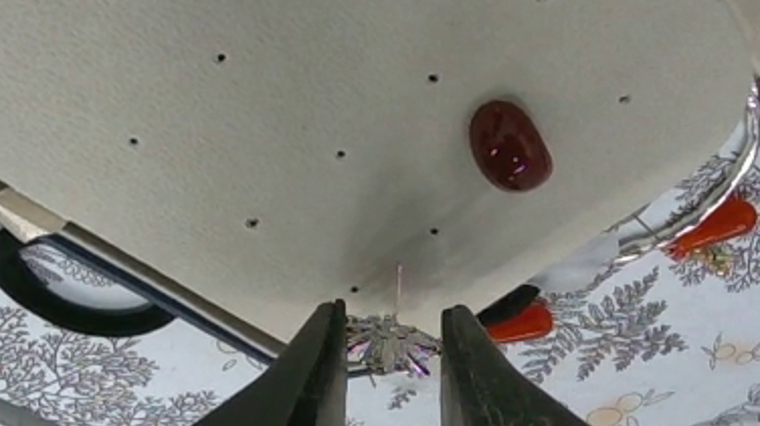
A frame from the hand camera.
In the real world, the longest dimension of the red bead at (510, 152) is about 0.016 m.
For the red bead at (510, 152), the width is 0.011 m.
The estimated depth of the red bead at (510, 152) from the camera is 0.129 m.
